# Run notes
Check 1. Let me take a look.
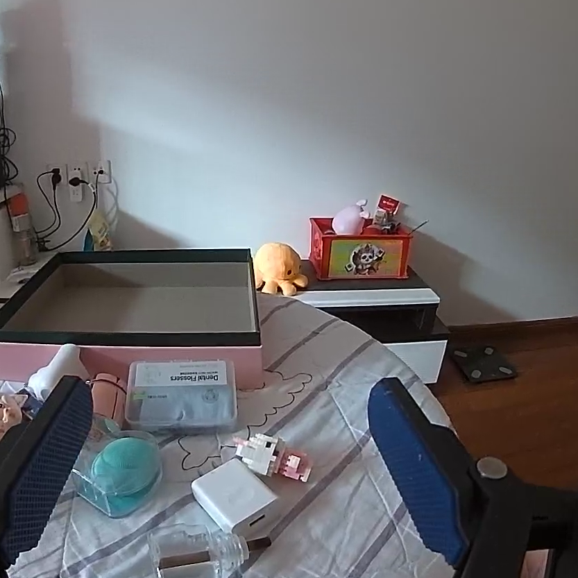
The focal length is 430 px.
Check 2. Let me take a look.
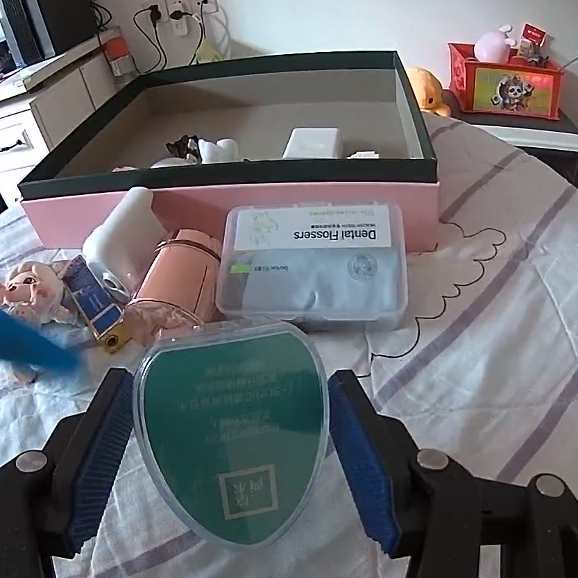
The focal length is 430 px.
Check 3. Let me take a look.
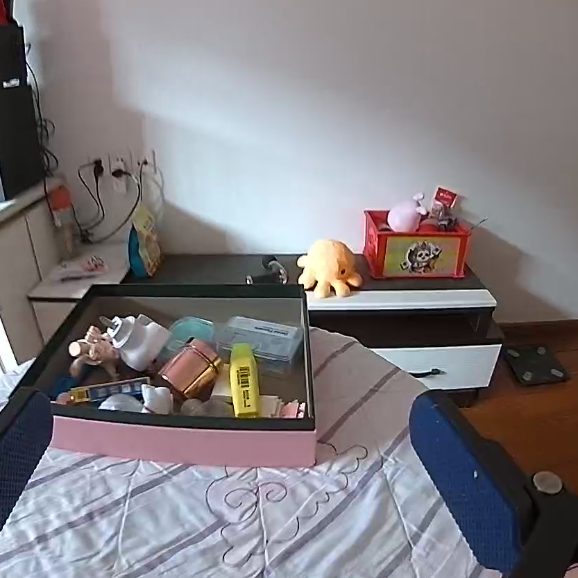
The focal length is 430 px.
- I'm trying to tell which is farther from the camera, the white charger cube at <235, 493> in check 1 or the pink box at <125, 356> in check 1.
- The pink box.
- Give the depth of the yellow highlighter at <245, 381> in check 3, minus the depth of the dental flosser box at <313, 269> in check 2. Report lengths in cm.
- 19.2 centimeters.
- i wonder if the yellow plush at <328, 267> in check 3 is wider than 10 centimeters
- Yes.
